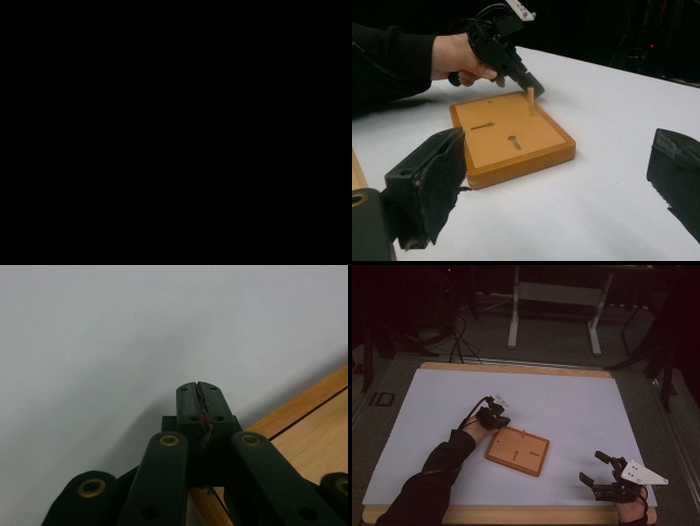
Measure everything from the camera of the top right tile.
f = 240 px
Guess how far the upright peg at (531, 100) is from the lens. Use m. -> approximately 0.334 meters
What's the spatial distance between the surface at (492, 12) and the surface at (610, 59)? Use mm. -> approximately 1431 millimeters
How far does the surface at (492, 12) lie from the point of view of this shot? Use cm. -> approximately 34.2 centimeters
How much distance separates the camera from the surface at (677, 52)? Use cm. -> approximately 147.3 centimeters
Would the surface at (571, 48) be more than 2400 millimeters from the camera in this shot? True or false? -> false
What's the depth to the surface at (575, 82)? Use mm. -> approximately 478 millimeters
